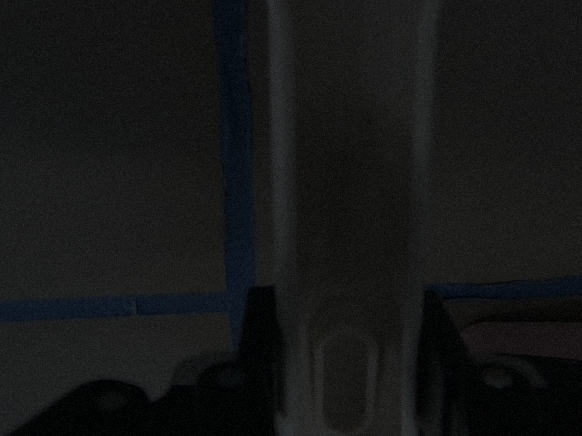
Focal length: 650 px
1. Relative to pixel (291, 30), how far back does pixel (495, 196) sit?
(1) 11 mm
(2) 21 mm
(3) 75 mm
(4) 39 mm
3
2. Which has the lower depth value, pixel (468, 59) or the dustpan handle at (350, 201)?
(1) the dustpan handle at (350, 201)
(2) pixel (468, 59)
1
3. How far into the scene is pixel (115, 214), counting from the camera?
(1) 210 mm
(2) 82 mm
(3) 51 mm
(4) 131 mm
1
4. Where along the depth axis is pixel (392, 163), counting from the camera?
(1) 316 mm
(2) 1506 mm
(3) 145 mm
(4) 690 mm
3
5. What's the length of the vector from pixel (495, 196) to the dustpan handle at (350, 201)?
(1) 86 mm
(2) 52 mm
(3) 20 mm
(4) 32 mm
1
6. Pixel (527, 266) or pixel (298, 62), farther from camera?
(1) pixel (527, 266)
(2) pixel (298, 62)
1
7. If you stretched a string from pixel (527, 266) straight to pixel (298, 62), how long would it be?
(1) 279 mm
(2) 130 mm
2
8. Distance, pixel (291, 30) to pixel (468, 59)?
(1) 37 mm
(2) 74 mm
2
